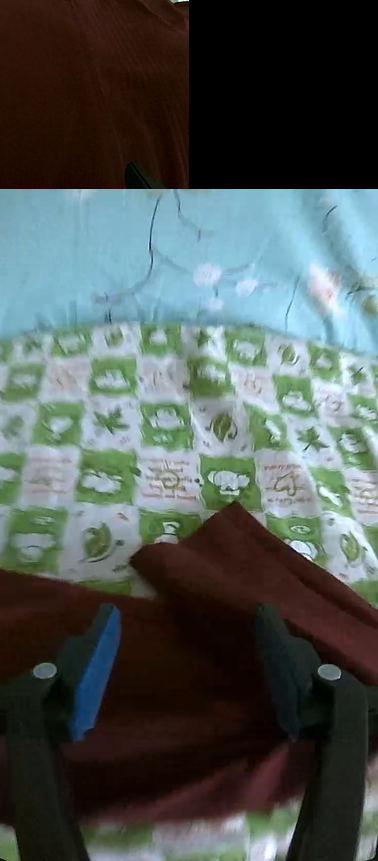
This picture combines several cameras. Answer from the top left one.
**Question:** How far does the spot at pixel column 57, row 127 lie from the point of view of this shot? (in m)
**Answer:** 0.179 metres

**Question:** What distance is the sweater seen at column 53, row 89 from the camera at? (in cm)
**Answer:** 19.6 centimetres

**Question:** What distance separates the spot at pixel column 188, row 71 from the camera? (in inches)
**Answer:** 11.1 inches

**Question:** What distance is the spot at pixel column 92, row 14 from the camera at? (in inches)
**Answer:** 11.0 inches

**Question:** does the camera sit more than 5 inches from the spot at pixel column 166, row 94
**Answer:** yes

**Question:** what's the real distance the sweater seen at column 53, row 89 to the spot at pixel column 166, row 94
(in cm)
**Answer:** 15.5 centimetres

